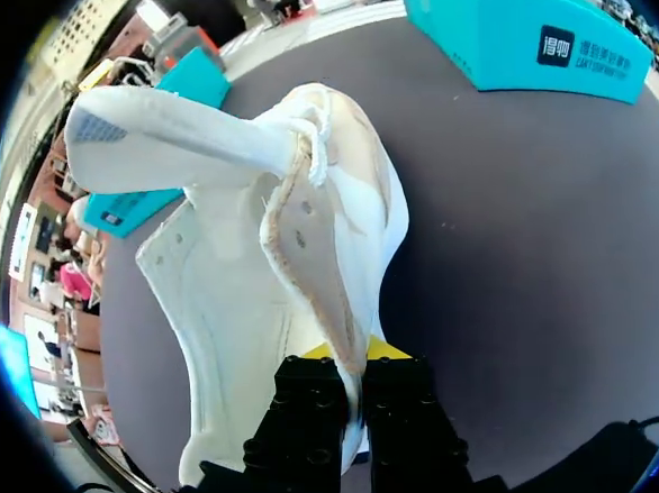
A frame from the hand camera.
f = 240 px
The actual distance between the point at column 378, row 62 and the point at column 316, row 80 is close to 0.093 metres.
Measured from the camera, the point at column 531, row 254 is 0.127 metres away.
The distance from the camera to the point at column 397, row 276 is 0.165 metres.
